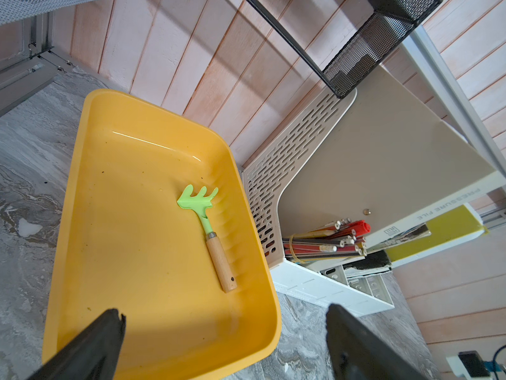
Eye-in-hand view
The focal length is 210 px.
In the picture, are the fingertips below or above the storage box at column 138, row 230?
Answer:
below
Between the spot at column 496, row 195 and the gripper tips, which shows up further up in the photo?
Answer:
the spot at column 496, row 195
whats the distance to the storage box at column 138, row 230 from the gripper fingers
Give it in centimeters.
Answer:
roughly 23 centimeters
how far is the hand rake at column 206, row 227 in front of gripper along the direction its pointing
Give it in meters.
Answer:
roughly 0.23 meters
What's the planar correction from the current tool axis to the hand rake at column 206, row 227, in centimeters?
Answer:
left by 3 centimeters, down by 12 centimeters
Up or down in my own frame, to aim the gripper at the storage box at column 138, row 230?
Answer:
down
